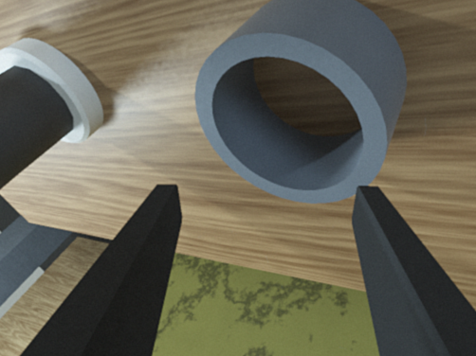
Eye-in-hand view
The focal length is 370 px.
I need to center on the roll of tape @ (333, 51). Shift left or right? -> Pretty sure it's right.
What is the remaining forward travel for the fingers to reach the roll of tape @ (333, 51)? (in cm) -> Something like 4.2 cm.
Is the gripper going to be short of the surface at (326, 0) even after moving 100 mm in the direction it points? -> no
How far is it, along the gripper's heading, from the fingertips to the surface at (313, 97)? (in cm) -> 10.4 cm more.
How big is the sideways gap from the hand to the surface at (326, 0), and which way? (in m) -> 0.025 m to the right.
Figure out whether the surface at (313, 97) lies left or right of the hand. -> Right.
